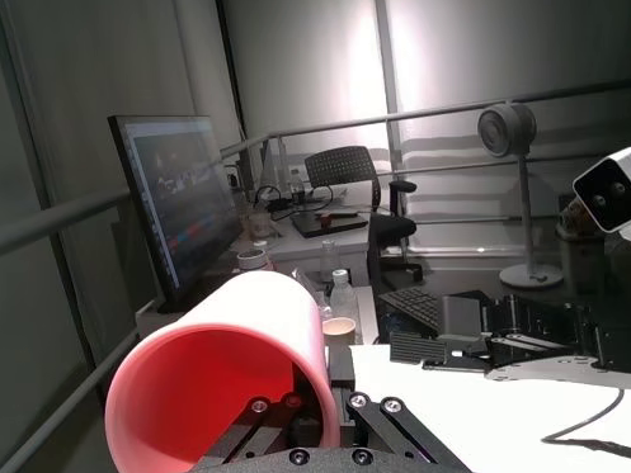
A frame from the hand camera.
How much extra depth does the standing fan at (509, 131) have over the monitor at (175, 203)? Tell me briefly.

Estimated 1.31m.

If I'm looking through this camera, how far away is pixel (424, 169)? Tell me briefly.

2.96m, roughly.

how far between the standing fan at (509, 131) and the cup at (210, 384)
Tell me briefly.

Around 2.42m.

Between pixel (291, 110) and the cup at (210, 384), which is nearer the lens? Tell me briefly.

Should be the cup at (210, 384).

